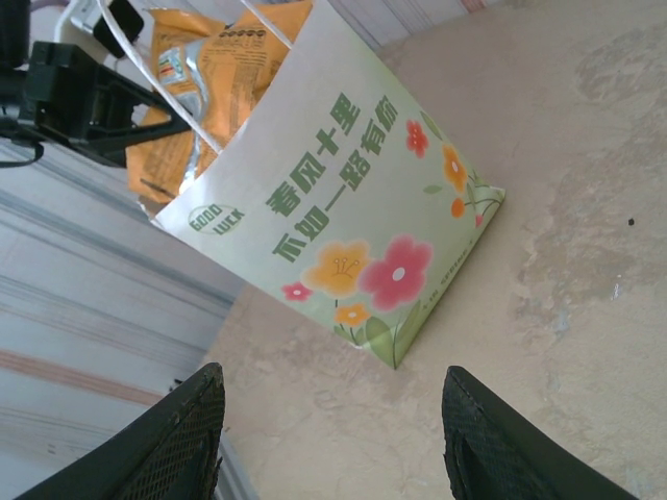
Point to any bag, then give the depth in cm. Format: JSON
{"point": [344, 224], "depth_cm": 29.6}
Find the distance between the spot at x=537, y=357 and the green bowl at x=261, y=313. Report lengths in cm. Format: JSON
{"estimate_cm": null}
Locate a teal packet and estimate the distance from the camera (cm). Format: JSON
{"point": null, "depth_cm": null}
